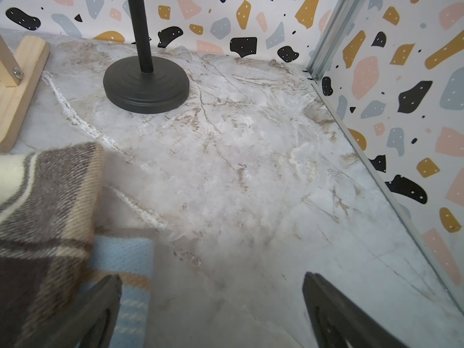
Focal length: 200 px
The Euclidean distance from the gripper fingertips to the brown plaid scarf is 5.4 inches.
